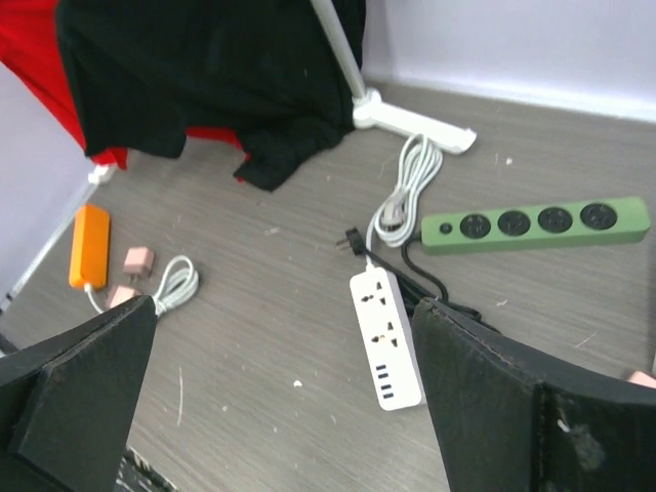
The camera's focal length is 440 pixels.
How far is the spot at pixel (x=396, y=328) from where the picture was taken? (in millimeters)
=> 506 mm.
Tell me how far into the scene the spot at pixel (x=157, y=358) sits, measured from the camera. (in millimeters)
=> 644 mm.
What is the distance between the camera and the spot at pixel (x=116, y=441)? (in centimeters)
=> 11.2 cm.
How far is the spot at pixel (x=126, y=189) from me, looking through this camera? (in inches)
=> 32.9 in.
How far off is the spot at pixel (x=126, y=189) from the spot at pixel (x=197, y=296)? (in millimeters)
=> 314 mm.
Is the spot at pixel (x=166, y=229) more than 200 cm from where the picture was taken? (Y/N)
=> N.
